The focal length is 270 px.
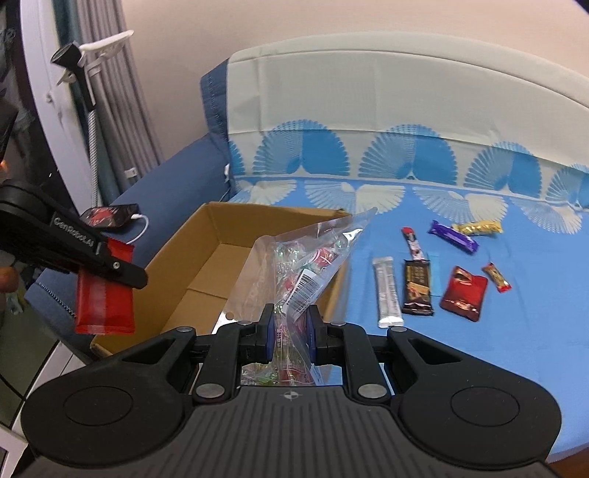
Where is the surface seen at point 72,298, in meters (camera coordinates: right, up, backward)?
(-0.345, -0.083, -0.324)

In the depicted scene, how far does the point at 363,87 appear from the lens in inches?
23.09

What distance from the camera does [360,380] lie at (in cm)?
6.1

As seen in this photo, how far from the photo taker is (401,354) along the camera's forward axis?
2.95 inches

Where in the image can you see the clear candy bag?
(295, 265)

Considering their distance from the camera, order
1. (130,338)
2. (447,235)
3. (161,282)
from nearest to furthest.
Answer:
(130,338) < (161,282) < (447,235)

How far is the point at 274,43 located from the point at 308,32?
136 millimetres

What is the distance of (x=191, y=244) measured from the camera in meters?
0.490

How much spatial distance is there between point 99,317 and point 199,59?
952mm

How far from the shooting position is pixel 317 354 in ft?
0.298

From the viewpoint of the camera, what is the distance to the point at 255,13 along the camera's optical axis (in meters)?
0.627

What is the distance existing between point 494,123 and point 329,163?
1.564 ft

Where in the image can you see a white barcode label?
(308, 291)

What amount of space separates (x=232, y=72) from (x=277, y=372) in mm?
768

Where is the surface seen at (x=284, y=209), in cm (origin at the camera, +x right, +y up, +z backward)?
(-1.4, 6.3, -48.2)

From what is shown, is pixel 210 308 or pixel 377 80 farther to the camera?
pixel 377 80

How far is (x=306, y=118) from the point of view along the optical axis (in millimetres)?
662

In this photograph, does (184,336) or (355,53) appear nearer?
(184,336)

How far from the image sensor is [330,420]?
47 millimetres
